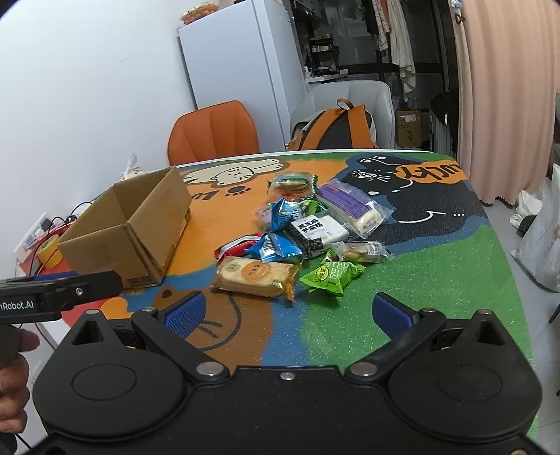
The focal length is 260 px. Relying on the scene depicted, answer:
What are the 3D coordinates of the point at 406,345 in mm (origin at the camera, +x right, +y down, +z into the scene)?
(35, 33, 65)

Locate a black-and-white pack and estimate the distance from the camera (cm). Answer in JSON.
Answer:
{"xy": [317, 231], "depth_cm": 30.1}

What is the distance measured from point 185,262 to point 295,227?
165 millimetres

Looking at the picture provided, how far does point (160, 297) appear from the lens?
296 millimetres

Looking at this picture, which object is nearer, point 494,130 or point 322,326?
point 322,326

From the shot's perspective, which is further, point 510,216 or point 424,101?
point 424,101

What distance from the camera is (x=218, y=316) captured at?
0.258 metres

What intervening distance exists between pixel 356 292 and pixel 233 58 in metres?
1.316

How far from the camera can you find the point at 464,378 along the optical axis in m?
0.044

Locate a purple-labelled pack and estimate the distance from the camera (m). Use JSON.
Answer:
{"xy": [350, 205], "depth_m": 0.342}

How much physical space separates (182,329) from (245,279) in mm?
163

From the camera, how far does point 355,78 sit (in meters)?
2.791

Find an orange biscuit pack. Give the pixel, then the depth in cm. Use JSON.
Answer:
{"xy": [257, 275], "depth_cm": 26.4}

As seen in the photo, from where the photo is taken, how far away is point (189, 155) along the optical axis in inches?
49.09

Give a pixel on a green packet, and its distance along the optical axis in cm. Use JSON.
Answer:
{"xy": [331, 275], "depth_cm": 24.3}

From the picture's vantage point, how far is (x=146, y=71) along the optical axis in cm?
98.5

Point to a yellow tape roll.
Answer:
(49, 250)

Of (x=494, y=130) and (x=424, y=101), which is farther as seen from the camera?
(x=424, y=101)

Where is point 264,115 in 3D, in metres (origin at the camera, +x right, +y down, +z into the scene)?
(-0.115, -0.591, 1.250)

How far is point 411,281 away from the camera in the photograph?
0.804ft

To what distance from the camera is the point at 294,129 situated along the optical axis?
104.5cm

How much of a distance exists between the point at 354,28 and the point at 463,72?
2167 mm
